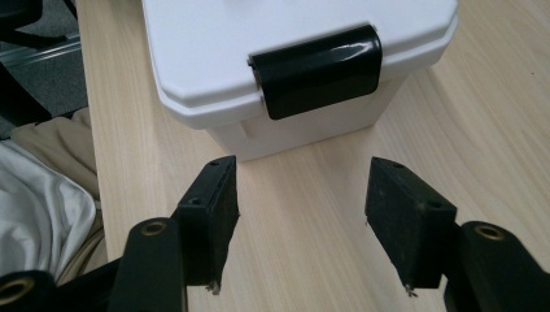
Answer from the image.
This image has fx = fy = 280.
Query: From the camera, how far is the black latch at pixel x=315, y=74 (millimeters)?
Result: About 153 millimeters from the camera.
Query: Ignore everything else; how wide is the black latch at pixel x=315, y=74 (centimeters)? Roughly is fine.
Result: 4 centimeters, roughly.
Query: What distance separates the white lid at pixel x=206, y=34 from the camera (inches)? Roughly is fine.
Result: About 6 inches.
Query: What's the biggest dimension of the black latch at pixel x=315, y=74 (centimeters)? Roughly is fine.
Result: Looks like 7 centimeters.
